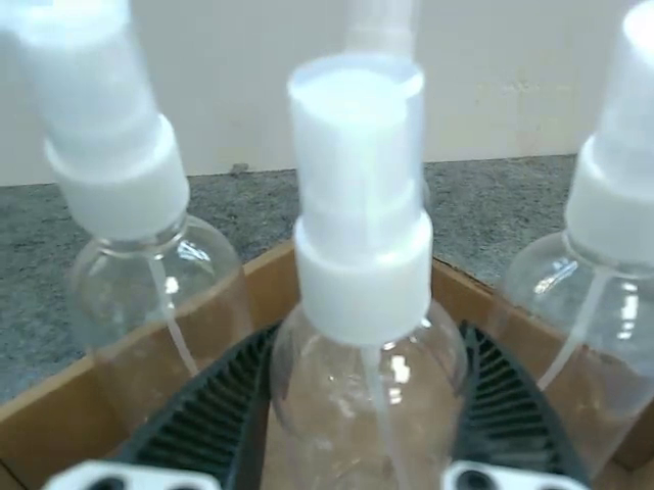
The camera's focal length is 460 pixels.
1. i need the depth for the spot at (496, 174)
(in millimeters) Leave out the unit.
320
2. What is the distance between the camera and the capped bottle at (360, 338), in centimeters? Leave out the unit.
8.5
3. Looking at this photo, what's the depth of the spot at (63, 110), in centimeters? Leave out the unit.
7.4
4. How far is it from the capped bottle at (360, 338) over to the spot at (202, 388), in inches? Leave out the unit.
1.4
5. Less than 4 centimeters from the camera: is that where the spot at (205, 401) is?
no
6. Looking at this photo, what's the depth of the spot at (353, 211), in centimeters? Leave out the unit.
6.9
